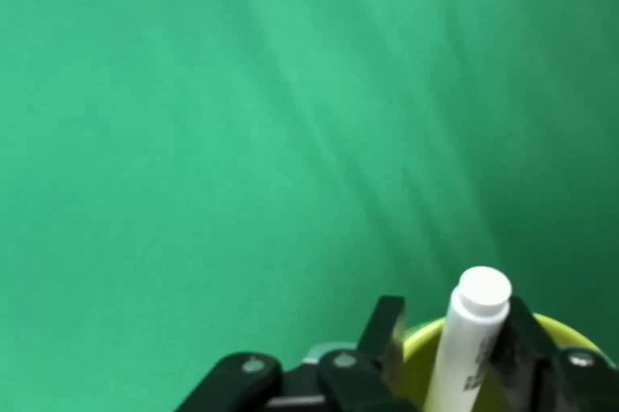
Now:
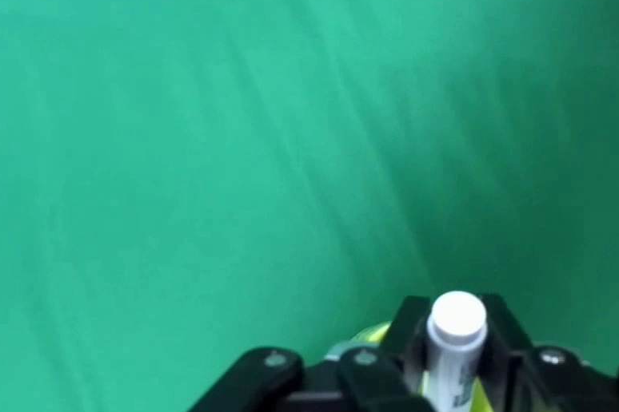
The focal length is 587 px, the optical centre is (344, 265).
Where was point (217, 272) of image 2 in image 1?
[190, 255]
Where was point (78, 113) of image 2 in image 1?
[0, 38]
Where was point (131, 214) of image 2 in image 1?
[71, 175]
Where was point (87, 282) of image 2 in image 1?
[9, 271]
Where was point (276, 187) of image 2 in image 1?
[274, 132]
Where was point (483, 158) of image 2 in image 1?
[575, 84]
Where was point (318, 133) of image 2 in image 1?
[334, 56]
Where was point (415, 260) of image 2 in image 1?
[477, 234]
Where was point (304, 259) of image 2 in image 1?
[315, 234]
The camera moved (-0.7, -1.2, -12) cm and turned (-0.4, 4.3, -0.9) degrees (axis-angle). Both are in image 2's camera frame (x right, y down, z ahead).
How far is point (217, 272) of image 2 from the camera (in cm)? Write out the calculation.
In image 1: (190, 255)
Lens distortion: small
Corrected for the turn = (190, 255) rotated by (0.4, -4.3, 0.9) degrees = (142, 248)
Parallax in x = 142 - 217 = -75 px
Pixels from centre = 142 - 344 = -202 px
Depth = (focal length * move right - pixels from centre * move ahead) / parallax = (587 * (-0.7) - (-202) * (-12)) / (-75) = (-410.9 - 2424) / (-75) = -2834.9 / (-75) = 37.8 cm
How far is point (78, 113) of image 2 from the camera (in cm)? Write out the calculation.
In image 1: (0, 38)
Lens distortion: small
Corrected for the turn = (0, 38) rotated by (0.4, -4.3, 0.9) degrees = (-59, 16)
Parallax in x = -59 - 78 = -137 px
Pixels from centre = -59 - 344 = -403 px
Depth = (focal length * move right - pixels from centre * move ahead) / parallax = (587 * (-0.7) - (-403) * (-12)) / (-137) = (-410.9 - 4836) / (-137) = -5246.9 / (-137) = 38.3 cm
